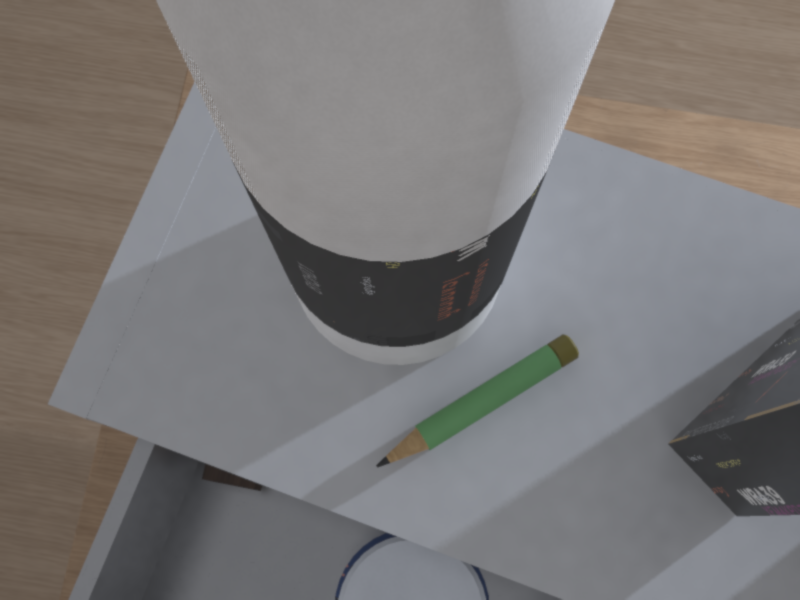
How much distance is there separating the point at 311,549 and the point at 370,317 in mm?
239

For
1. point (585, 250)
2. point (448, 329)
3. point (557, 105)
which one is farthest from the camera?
point (585, 250)

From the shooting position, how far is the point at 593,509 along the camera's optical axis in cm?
37.1

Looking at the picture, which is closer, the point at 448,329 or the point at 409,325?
the point at 409,325

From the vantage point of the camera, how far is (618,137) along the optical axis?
3.350 feet

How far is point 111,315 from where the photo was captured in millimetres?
390

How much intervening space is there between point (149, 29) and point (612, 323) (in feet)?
6.046

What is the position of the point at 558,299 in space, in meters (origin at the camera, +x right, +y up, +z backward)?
(0.065, 0.000, -0.391)

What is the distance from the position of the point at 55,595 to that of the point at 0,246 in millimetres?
694

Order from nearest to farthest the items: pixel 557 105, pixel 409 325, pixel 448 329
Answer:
pixel 557 105 < pixel 409 325 < pixel 448 329

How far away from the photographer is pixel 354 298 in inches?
10.96

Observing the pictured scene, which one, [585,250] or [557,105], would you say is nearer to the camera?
[557,105]

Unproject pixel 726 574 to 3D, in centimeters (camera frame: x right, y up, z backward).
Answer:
(12.6, -10.6, -36.5)

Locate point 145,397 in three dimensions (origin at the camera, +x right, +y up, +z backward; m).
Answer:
(-0.103, -0.039, -0.382)

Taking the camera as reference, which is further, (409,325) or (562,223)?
(562,223)

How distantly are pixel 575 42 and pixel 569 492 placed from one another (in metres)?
0.247

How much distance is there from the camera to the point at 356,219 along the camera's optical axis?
0.204 metres

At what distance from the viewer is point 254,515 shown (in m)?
0.504

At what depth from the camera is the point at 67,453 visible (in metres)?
1.815

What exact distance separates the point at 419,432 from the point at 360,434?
0.084ft

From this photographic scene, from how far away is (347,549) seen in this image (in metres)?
0.500

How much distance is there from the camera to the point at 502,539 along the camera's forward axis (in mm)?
369

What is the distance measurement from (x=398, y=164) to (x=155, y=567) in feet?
1.275
